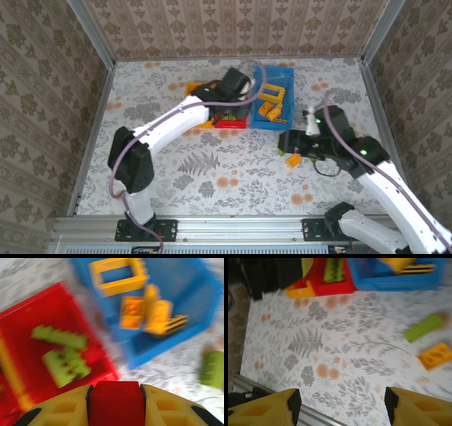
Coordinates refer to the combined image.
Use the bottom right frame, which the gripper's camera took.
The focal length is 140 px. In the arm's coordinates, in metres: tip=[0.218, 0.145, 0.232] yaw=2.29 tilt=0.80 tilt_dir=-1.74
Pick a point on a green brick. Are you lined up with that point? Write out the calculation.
Green brick: at (424, 327)
Spot straight below the gripper: (400, 372)
Offset right in the picture ≈ 0.051 m
Offset up in the picture ≈ 0.079 m
Picture right, in the arm's axes = (cos(yaw), sin(yaw)) = (cos(2.29), sin(2.29)) = (-0.659, 0.752)
Picture up, in the arm's axes = (-sin(yaw), cos(yaw)) = (-0.752, -0.659)
Move = offset right · picture right + offset up · picture up = 0.051 · (-0.659, 0.752) + 0.079 · (-0.752, -0.659) = (-0.093, -0.014) m
Target = tip + move = (0.218, 0.145) + (-0.093, -0.014) = (0.125, 0.131) m
Length of the move = √((-0.093)² + (-0.014)²) = 0.094 m
Lined up (within 0.02 m)? 0.094 ≥ 0.02, so no
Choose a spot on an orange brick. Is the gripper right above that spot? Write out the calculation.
Orange brick: at (435, 356)
Spot straight below the gripper: (400, 372)
Offset right in the picture ≈ 0.062 m
Offset up in the picture ≈ 0.030 m
Picture right, in the arm's axes = (cos(yaw), sin(yaw)) = (cos(2.29), sin(2.29)) = (-0.659, 0.752)
Picture up, in the arm's axes = (-sin(yaw), cos(yaw)) = (-0.752, -0.659)
Move = offset right · picture right + offset up · picture up = 0.062 · (-0.659, 0.752) + 0.030 · (-0.752, -0.659) = (-0.063, 0.027) m
Target = tip + move = (0.218, 0.145) + (-0.063, 0.027) = (0.155, 0.172) m
Length of the move = √((-0.063)² + 0.027²) = 0.069 m
Lined up (within 0.02 m)? 0.069 ≥ 0.02, so no
